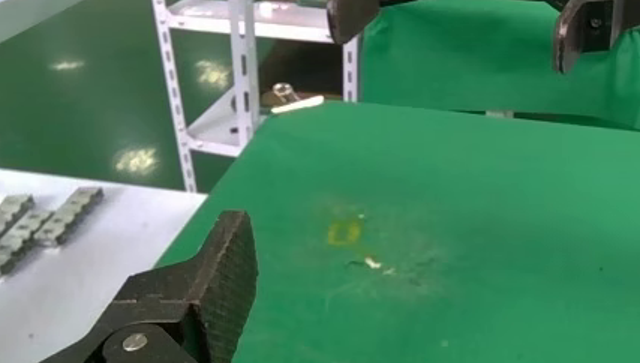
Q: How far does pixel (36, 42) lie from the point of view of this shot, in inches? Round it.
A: 130
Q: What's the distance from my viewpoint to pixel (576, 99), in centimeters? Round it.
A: 136
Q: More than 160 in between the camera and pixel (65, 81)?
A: No
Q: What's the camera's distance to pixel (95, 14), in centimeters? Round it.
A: 360
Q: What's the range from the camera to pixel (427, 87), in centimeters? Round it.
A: 144
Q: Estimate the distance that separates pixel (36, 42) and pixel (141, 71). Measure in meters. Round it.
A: 0.65
